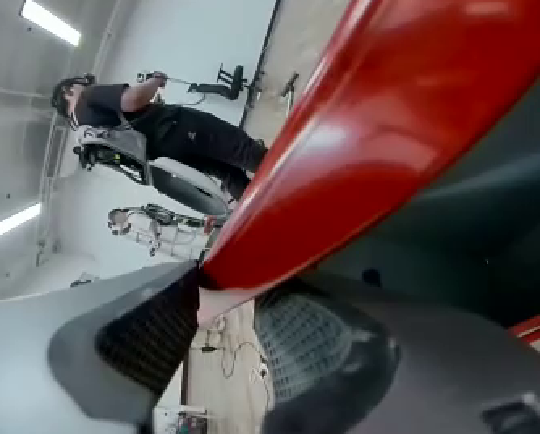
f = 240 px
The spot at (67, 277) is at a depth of 3679 mm.
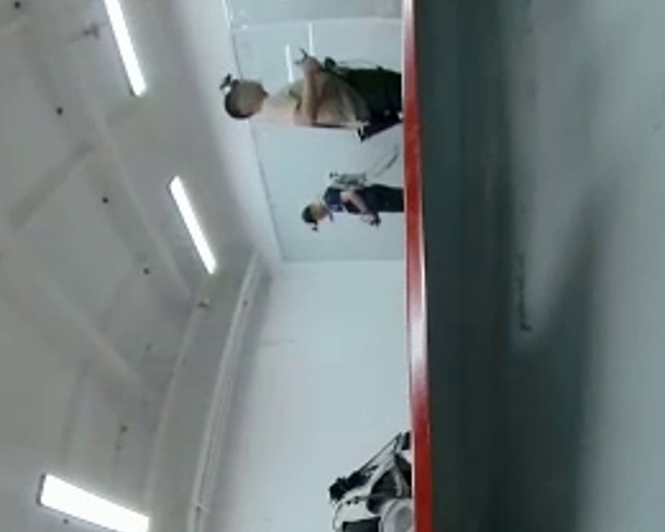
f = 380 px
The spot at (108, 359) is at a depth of 4038 mm.
